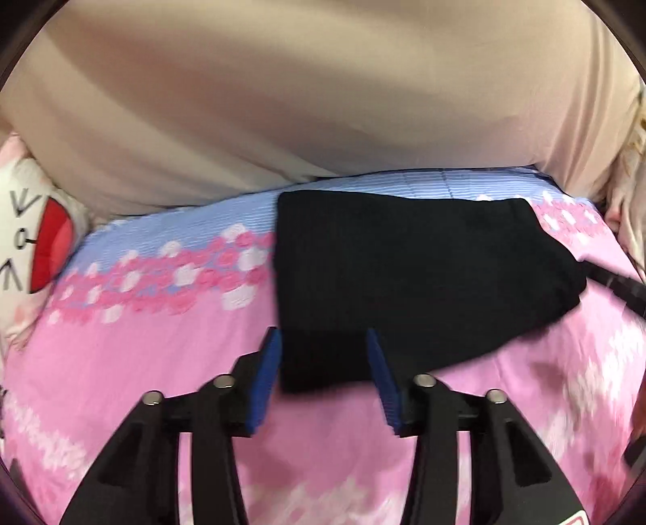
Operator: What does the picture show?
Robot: A black gripper with blue fingertips reaches toward a folded black cloth lying on a pink and blue floral sheet, with a large beige cushion or pillow behind it.
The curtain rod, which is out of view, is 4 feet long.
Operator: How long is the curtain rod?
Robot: 4 feet
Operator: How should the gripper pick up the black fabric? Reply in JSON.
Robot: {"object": "black fabric", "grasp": "pinch the near edge, catching all layers", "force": "gentle but firm", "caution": "avoid grabbing the pink sheet underneath"}
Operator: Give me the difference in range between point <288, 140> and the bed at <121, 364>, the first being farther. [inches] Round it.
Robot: 3 inches
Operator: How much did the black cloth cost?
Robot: I can't tell its price from the photo.
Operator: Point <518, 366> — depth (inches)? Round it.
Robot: 6 inches
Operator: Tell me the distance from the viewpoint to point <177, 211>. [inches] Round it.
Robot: 14 inches
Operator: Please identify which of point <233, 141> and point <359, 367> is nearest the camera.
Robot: point <359, 367>
